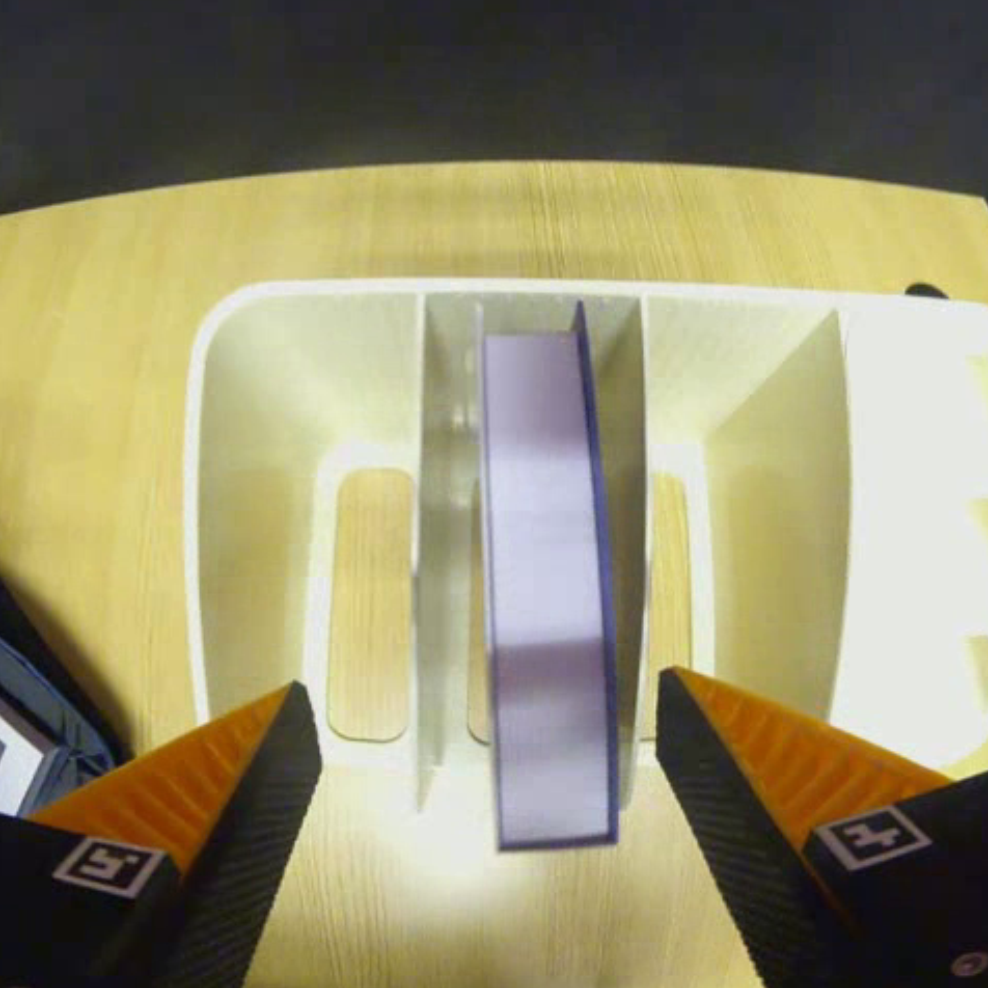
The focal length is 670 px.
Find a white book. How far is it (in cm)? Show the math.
Position in the image: (538, 397)
Opposite edges: (487, 582), (607, 575)
Apparent size = √((607 − 487)² + (582 − 575)²) = 120 px
Real size ≈ 2.8 cm
Depth = focal length × real size / apparent size = 670 × 2.8 / 120 = 15.6 cm
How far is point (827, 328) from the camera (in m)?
0.24
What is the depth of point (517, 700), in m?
0.14
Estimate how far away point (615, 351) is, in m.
0.27
